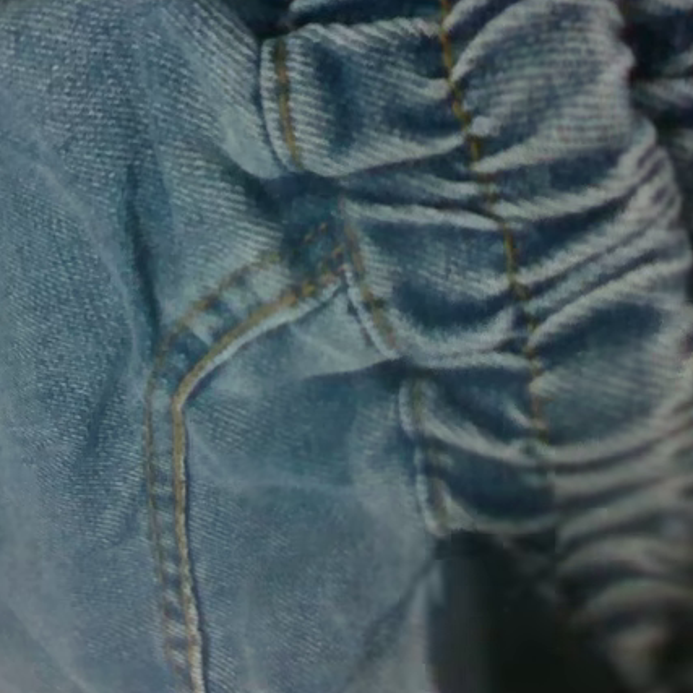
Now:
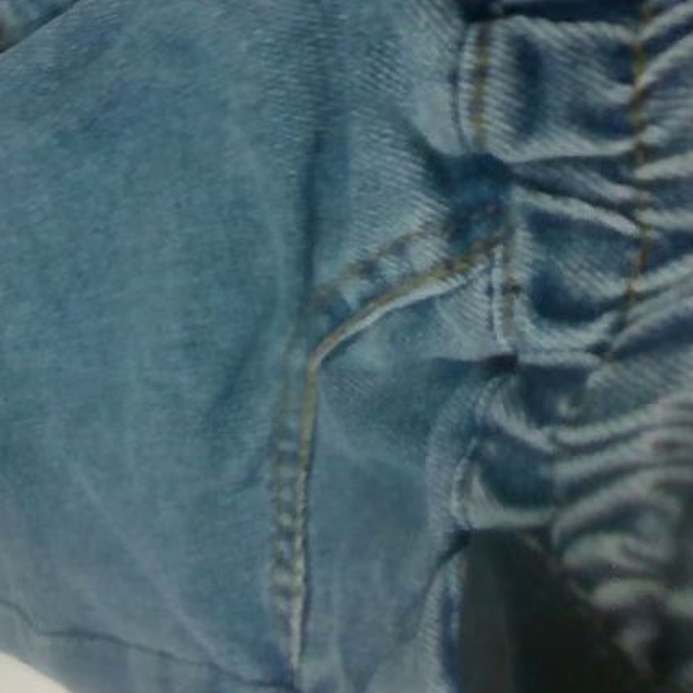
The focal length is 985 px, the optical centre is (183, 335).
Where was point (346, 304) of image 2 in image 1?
[199, 340]
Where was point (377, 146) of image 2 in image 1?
[192, 180]
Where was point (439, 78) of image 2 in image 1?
[241, 101]
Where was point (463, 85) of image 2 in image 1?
[267, 104]
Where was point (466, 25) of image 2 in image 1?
[259, 41]
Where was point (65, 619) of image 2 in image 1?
out of view
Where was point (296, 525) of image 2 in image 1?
[181, 571]
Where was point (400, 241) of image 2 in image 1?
[238, 273]
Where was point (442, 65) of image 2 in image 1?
[242, 87]
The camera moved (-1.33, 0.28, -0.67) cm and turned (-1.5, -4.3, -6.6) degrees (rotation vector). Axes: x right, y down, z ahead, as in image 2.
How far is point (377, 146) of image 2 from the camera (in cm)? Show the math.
In image 1: (192, 180)
Lens distortion: small
Corrected for the turn = (192, 180) rotated by (1.5, 4.3, 6.6) degrees = (286, 159)
Disparity in x = 286 - 377 = -91 px
Pixels from centre = 286 - 183 = 103 px
Depth = (focal length * move right - pixels from centre * move ahead) / disparity = (985 * (-1.33) - 103 * (-0.67)) / (-91) = (-1310.05 - (-69.01)) / (-91) = -1241.04 / (-91) = 13.6 cm
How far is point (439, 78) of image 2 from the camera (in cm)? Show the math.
In image 1: (241, 101)
Lens distortion: small
Corrected for the turn = (241, 101) rotated by (1.5, 4.3, 6.6) degrees = (345, 84)
Disparity in x = 345 - 439 = -94 px
Pixels from centre = 345 - 183 = 162 px
Depth = (focal length * move right - pixels from centre * move ahead) / disparity = (985 * (-1.33) - 162 * (-0.67)) / (-94) = (-1310.05 - (-108.54)) / (-94) = -1201.51 / (-94) = 12.8 cm
